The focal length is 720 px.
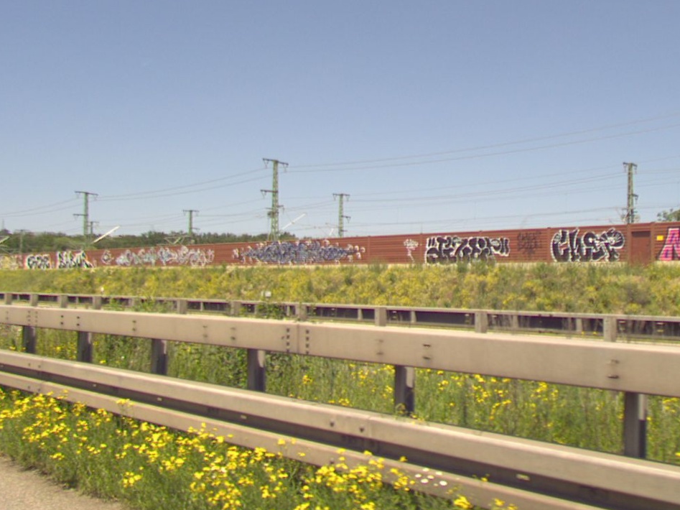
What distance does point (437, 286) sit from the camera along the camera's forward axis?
42842 millimetres

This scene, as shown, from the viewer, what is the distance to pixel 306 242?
188 feet

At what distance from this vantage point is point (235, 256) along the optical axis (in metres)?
64.3

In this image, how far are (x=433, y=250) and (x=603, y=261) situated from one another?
1241 cm

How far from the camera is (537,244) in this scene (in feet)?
137

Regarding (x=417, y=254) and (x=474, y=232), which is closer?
(x=474, y=232)

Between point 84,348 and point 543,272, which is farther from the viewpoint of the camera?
point 543,272

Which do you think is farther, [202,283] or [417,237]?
[202,283]

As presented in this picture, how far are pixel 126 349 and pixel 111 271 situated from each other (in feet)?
232

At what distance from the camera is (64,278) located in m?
82.5

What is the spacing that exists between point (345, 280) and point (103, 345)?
4030cm

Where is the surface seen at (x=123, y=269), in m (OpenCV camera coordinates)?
(-23.00, 1.45, 79.28)

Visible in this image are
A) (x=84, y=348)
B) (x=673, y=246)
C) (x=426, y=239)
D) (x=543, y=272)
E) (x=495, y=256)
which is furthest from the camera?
(x=426, y=239)

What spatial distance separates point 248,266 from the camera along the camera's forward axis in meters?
63.0

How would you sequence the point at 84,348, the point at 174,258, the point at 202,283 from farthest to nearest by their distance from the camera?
the point at 174,258, the point at 202,283, the point at 84,348

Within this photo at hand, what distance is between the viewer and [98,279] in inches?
3056

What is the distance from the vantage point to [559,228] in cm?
4068

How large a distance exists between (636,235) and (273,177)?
45.1 metres

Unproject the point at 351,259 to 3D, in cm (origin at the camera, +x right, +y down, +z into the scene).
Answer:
(93, 32, 5346)

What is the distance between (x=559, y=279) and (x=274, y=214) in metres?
42.8

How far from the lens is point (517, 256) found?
42.8 m

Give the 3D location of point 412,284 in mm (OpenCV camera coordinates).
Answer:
(4520, 1746, 43862)

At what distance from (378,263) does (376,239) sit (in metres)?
2.99
